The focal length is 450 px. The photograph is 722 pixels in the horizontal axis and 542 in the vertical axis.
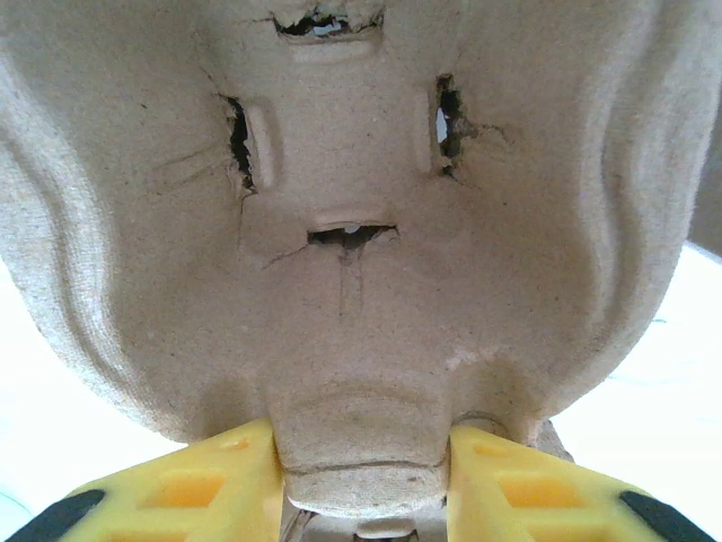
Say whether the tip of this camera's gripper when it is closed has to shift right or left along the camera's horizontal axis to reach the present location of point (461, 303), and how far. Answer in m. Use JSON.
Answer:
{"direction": "right", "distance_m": 0.020}

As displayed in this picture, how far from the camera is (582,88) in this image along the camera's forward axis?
6.4 centimetres

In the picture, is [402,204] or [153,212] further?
[402,204]

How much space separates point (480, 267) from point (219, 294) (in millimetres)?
56

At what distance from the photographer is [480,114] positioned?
0.087m

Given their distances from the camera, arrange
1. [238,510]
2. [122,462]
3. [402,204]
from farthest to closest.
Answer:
[122,462] → [402,204] → [238,510]

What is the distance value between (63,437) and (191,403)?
126mm

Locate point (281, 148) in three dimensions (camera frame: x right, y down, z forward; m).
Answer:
(-0.017, -0.028, 0.098)

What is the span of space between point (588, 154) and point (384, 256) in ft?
0.154

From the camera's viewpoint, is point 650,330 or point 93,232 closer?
point 93,232

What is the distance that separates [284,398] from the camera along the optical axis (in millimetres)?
83

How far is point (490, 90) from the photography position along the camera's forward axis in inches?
3.22

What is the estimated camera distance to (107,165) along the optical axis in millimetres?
72

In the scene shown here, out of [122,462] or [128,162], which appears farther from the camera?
[122,462]

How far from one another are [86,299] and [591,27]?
3.44 inches

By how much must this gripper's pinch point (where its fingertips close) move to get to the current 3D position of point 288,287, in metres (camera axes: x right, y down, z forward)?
(-0.017, -0.033, 0.007)

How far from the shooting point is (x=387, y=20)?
85 mm

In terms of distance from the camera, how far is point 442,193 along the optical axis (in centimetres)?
10.0

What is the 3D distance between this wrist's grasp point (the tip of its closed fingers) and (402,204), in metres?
0.054

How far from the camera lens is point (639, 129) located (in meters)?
0.064

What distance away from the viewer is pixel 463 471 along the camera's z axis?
7.3cm

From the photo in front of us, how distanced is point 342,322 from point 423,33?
0.058m

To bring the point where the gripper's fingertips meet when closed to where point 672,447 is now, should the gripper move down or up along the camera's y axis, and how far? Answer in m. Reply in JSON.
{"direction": "down", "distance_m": 0.032}

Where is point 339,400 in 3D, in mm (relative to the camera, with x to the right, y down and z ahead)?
(-4, 23, 82)

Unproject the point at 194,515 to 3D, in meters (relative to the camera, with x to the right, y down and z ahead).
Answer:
(-0.022, 0.032, 0.058)

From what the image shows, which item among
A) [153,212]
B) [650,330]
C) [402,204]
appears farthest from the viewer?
[650,330]
